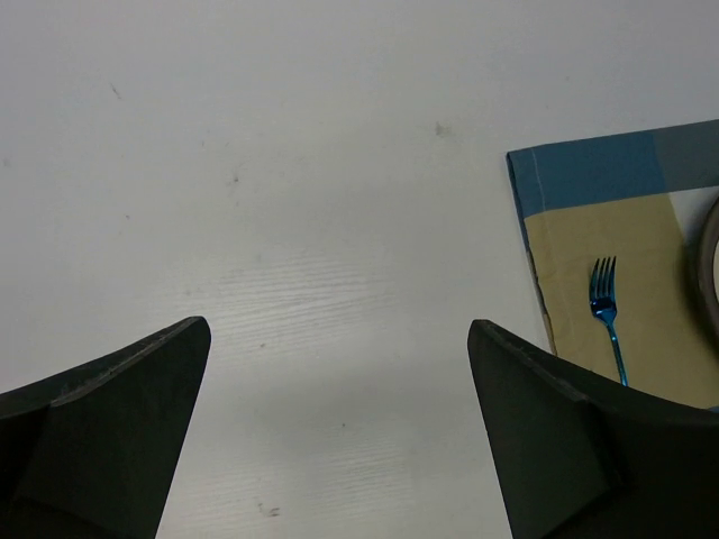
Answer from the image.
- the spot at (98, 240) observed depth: 36.2 cm.
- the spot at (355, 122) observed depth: 39.8 cm.
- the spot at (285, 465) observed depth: 34.6 cm.
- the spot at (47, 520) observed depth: 7.5 cm.
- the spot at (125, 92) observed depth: 38.5 cm.
